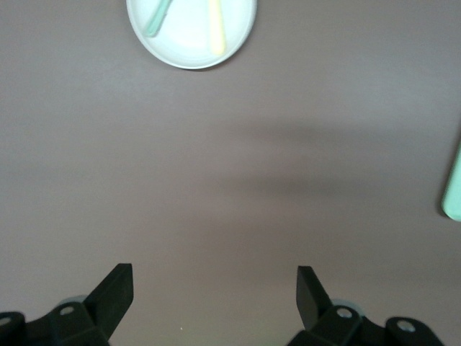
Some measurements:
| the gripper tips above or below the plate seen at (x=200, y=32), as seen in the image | below |
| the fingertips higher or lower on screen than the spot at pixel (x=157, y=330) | higher |
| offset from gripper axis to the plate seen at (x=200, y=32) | 45mm to the left, then 276mm up |
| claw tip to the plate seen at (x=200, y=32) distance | 432mm |
